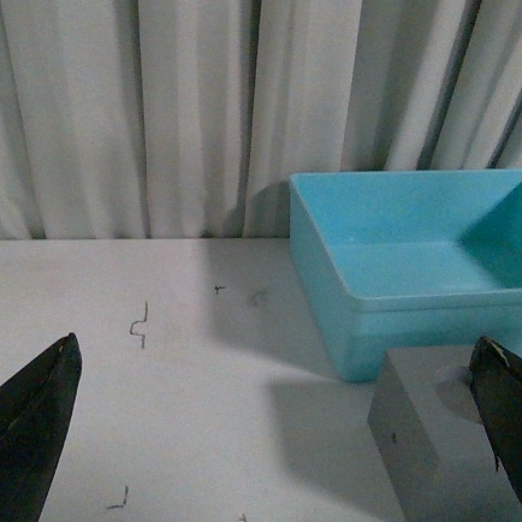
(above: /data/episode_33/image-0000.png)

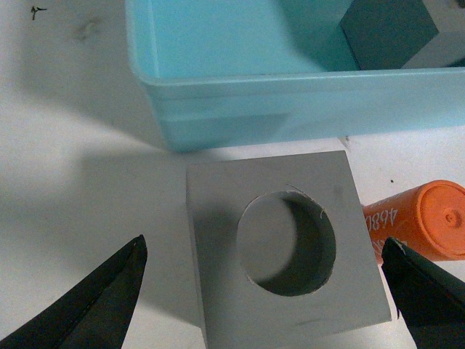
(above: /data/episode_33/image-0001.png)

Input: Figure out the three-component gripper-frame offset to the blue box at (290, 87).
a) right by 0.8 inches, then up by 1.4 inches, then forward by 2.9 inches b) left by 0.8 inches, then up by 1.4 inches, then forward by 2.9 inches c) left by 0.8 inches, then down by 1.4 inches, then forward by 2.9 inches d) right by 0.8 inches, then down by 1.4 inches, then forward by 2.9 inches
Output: a) right by 0.8 inches, then up by 1.4 inches, then forward by 2.9 inches
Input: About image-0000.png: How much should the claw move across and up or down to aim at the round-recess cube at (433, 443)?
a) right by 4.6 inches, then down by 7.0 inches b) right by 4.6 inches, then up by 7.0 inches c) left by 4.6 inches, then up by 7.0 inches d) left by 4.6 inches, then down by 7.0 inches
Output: a) right by 4.6 inches, then down by 7.0 inches
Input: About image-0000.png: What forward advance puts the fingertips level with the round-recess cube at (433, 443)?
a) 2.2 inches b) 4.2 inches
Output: b) 4.2 inches
